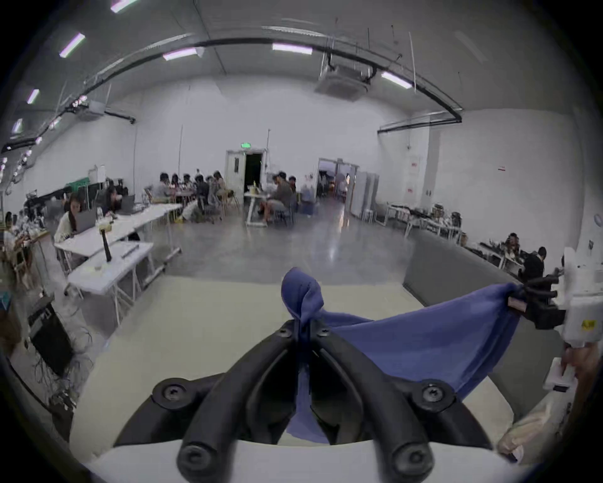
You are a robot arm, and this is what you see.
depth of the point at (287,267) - 8.5 ft.
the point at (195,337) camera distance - 2.3 ft.
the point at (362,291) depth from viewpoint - 4.2 ft.
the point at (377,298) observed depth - 4.0 ft.
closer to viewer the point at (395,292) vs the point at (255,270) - The point at (395,292).
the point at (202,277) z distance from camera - 6.7 ft.
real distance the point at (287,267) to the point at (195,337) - 6.3 ft.
